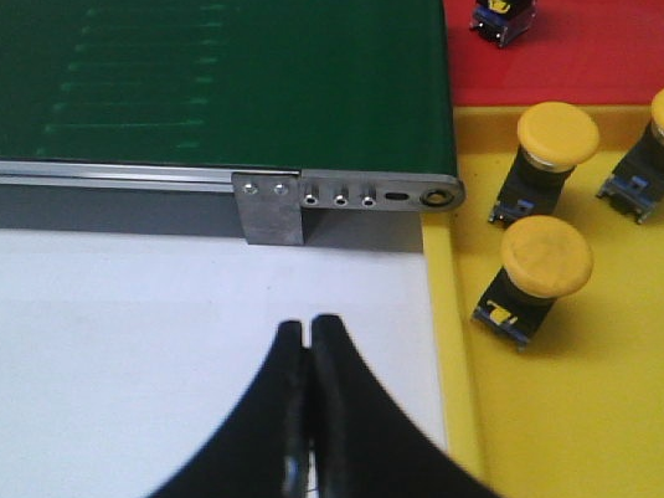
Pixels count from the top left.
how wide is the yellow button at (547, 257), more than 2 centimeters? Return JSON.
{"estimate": true}

